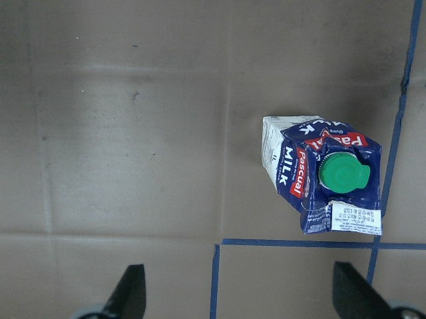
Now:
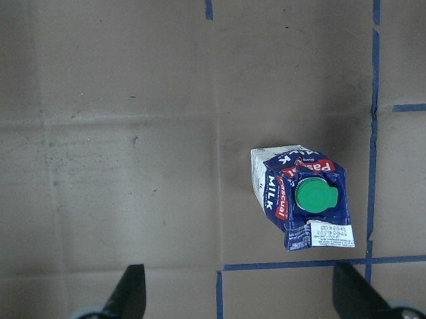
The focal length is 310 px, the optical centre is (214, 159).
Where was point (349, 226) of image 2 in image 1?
[378, 211]
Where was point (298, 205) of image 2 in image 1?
[321, 183]
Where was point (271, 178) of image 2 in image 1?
[289, 150]
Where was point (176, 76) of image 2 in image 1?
[186, 25]
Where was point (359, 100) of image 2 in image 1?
[390, 71]
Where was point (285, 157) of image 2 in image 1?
[308, 126]
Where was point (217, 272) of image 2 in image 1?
[215, 245]
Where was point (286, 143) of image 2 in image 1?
[303, 113]
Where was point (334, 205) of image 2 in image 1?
[364, 186]
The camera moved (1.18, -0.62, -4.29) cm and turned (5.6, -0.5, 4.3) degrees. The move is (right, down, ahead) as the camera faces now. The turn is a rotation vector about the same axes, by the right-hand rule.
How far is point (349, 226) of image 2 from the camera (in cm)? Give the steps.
Same point in image 1: (378, 211)
Lens distortion: small
With the camera's turn undone = (378, 211) rotated by (-5.6, 0.5, -4.3) degrees = (389, 230)
Disparity in x = 389 - 349 = 40 px
Pixels from centre = 389 - 214 = 175 px
Depth = (focal length * move right - pixels from centre * move ahead) / disparity = (310 * 1.18 - 175 * (-4.29)) / 40 = (365.8 - (-750.75)) / 40 = 1116.55 / 40 = 27.9 cm
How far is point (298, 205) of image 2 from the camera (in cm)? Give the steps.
Same point in image 1: (321, 183)
Lens distortion: small
With the camera's turn undone = (321, 183) rotated by (-5.6, 0.5, -4.3) degrees = (328, 206)
Disparity in x = 328 - 298 = 30 px
Pixels from centre = 328 - 214 = 114 px
Depth = (focal length * move right - pixels from centre * move ahead) / disparity = (310 * 1.18 - 114 * (-4.29)) / 30 = (365.8 - (-489.06)) / 30 = 854.86 / 30 = 28.5 cm
